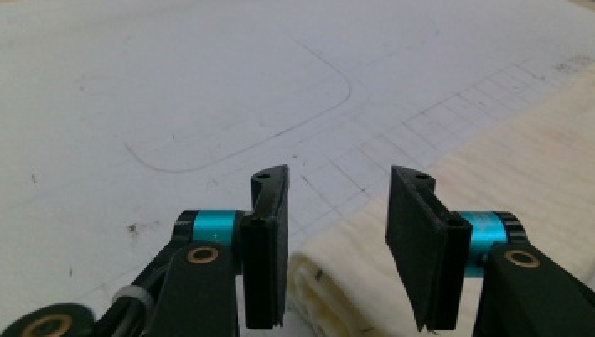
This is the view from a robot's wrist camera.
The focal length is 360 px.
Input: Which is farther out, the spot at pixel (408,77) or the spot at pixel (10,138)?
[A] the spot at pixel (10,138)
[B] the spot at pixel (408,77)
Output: B
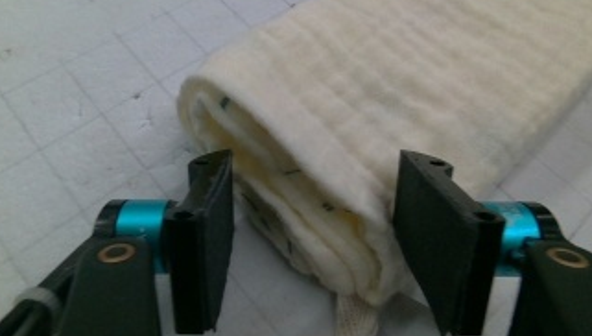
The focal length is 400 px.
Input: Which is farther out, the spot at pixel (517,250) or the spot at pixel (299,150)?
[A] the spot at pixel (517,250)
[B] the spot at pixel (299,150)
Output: B
